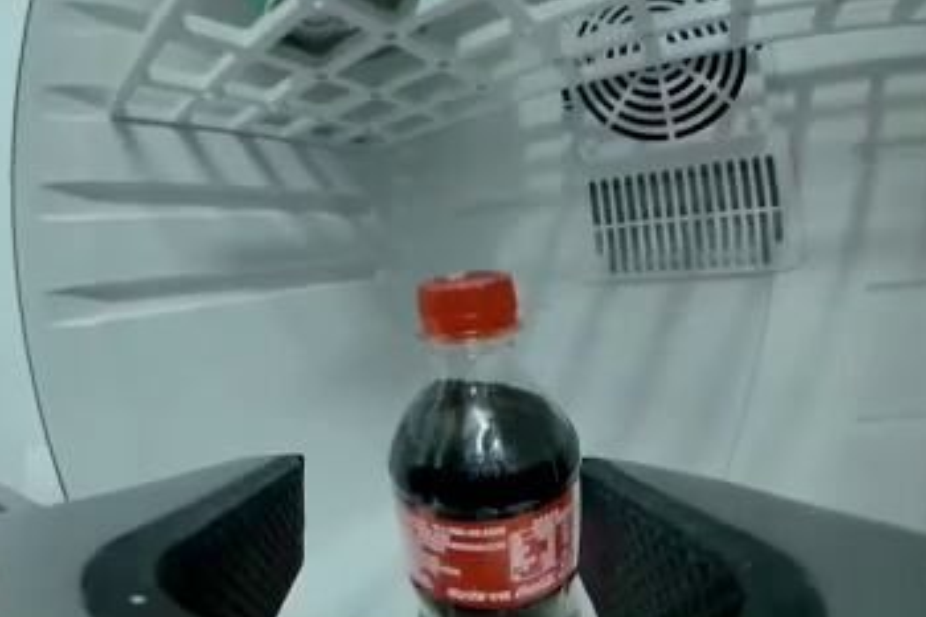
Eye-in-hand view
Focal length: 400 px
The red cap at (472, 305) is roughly 17 mm across.
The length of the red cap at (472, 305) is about 27 mm.
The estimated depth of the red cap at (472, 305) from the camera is 107 mm.
